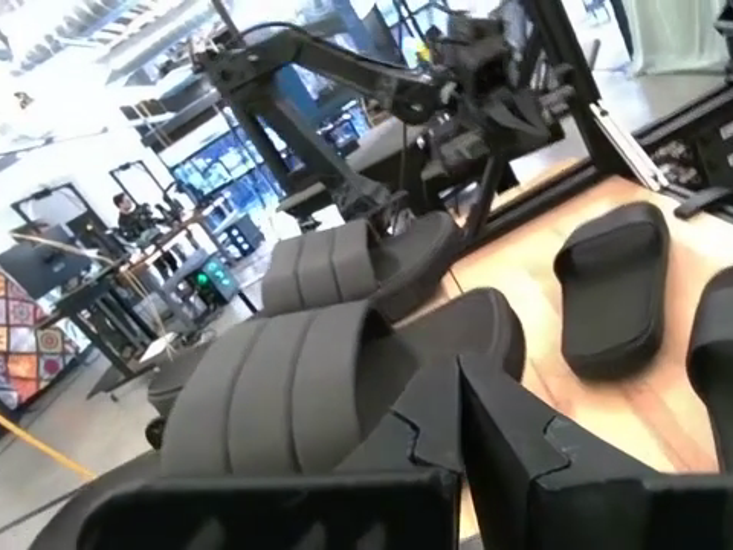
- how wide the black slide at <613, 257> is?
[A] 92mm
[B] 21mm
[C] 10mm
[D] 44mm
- A
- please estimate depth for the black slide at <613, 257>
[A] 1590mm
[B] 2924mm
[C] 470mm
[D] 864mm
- C
